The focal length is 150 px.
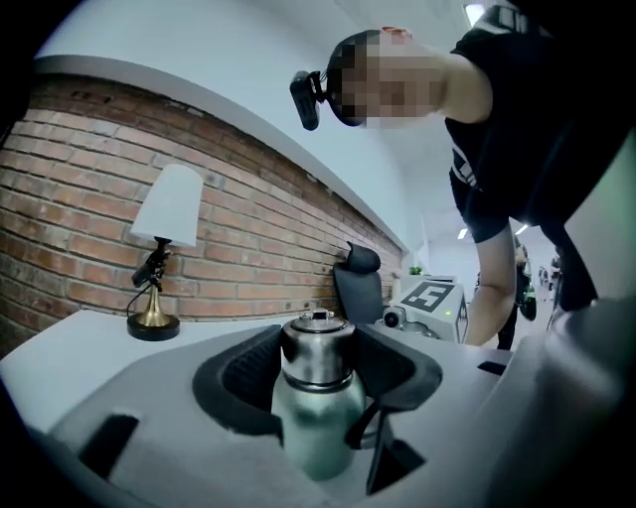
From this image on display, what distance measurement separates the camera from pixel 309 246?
0.746 meters

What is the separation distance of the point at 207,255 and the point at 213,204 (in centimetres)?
17.1

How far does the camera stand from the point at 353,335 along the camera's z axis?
0.088 metres

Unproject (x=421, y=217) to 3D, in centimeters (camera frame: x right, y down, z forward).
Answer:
(189.4, -64.2, 238.5)

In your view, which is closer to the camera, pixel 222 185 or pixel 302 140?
pixel 222 185

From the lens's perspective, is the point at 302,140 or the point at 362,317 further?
the point at 362,317

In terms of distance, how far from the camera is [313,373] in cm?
7.9

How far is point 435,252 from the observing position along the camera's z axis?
2.962m

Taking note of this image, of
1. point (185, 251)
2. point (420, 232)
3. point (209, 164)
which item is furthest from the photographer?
point (420, 232)

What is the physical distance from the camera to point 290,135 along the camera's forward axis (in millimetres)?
497

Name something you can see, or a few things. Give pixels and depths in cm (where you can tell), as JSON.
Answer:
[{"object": "lid", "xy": [316, 350], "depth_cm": 7.8}, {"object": "cup", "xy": [321, 422]}, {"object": "brick wall", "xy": [89, 197]}, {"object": "black office chair", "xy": [359, 282], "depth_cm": 85.7}]

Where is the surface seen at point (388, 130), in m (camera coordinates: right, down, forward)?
(0.956, -1.692, 1.602)

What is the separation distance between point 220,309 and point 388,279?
65.92 inches

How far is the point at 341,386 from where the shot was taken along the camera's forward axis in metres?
0.078

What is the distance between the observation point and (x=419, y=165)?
1874 mm

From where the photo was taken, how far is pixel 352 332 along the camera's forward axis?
8.8 centimetres

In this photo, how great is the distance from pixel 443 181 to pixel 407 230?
1.178 m

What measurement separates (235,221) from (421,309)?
22.12 inches
